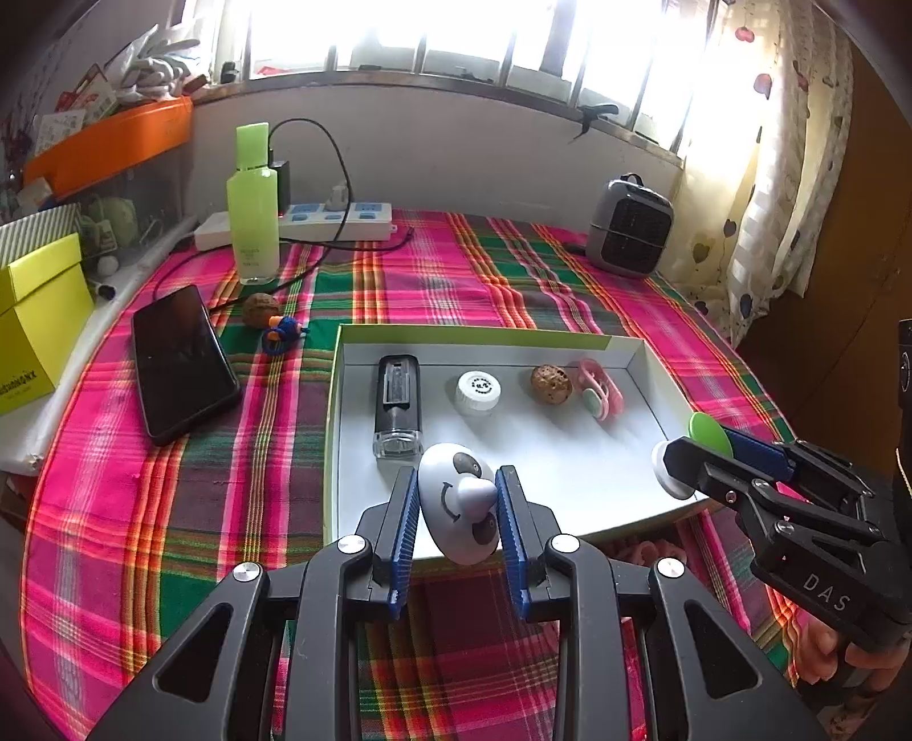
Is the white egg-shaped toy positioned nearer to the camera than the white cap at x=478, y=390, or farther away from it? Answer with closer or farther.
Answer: closer
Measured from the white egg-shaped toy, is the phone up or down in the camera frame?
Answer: up
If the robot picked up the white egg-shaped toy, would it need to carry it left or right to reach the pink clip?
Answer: right
